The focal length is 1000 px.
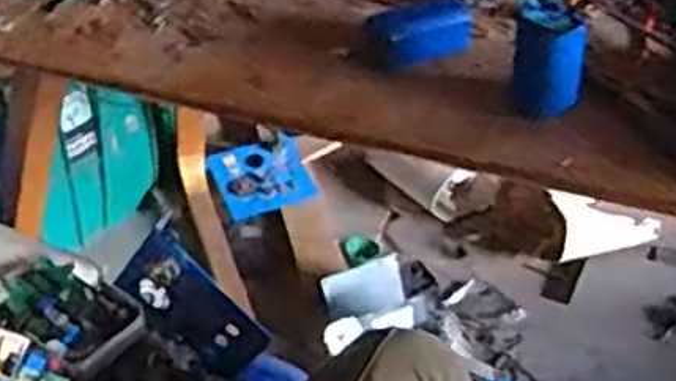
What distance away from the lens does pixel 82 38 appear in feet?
2.564

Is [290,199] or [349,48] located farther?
[290,199]

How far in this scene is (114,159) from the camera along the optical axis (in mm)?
1679

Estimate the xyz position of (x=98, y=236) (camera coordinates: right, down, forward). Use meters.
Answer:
(-0.411, 0.080, 1.714)

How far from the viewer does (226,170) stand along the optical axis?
1800 mm

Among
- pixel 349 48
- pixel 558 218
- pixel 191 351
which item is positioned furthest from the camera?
pixel 558 218

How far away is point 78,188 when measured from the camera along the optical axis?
1.660 meters

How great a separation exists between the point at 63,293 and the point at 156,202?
0.817m

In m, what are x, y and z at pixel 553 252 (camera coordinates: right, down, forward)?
(0.354, 0.102, 1.651)

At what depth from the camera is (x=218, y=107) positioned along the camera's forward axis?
73.1 cm

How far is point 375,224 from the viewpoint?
5.885 ft

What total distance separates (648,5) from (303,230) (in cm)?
104.1

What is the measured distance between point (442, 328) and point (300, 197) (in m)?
0.406

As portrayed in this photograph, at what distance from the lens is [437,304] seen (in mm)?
1568

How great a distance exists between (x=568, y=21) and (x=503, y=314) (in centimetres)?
97.3

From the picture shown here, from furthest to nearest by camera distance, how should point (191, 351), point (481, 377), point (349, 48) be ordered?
point (481, 377) → point (191, 351) → point (349, 48)

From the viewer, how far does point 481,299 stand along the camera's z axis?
158.6 cm

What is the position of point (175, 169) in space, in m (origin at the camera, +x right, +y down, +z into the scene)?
(-0.278, -0.036, 1.719)

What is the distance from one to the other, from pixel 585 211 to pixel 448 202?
9.19 inches

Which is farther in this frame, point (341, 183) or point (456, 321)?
point (341, 183)

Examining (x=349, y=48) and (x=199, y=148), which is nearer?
(x=349, y=48)

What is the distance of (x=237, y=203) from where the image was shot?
5.846 feet

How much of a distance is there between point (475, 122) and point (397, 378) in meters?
0.192
